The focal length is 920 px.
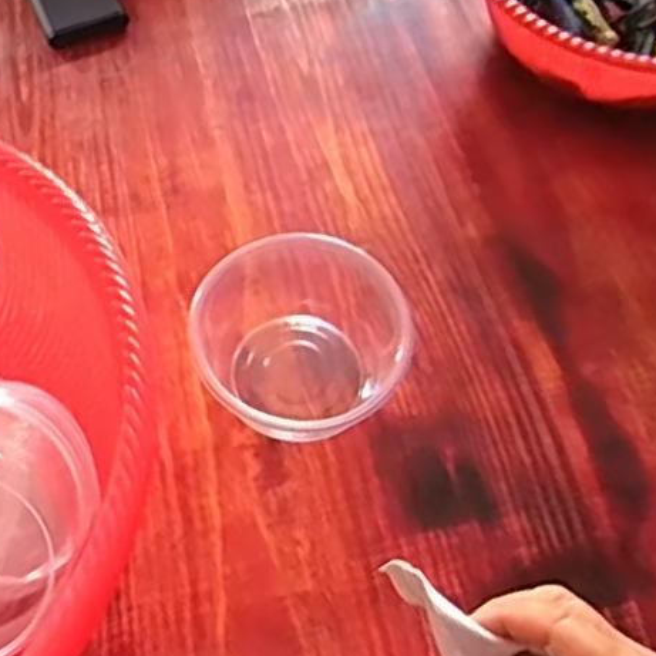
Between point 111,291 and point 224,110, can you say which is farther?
point 224,110

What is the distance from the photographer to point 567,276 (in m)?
0.585

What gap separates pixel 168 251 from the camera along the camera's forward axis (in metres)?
0.576

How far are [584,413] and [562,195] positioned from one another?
0.481 feet

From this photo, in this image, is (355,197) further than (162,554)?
Yes

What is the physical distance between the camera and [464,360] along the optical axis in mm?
553

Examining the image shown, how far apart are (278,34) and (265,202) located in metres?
0.156

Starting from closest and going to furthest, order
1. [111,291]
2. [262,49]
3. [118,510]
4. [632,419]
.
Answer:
[118,510] → [111,291] → [632,419] → [262,49]

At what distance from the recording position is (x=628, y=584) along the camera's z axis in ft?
1.636

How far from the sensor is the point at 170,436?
1.697 ft

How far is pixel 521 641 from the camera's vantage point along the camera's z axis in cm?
40.8

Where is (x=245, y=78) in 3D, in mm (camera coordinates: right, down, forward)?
(-59, -180, 649)

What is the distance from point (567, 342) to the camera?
0.565m

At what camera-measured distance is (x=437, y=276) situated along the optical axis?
0.577m

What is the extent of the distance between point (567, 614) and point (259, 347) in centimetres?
22.4

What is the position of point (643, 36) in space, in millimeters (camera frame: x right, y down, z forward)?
(208, -193, 614)

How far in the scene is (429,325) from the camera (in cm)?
56.1

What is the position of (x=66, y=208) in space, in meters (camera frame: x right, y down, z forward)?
(-0.129, -0.058, 0.441)

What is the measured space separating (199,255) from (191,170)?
0.068m

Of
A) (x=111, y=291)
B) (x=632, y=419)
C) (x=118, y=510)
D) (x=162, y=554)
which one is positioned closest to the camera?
(x=118, y=510)

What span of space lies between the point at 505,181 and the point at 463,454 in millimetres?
188

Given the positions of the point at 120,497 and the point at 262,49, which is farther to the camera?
the point at 262,49

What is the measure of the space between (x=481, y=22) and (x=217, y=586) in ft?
1.455
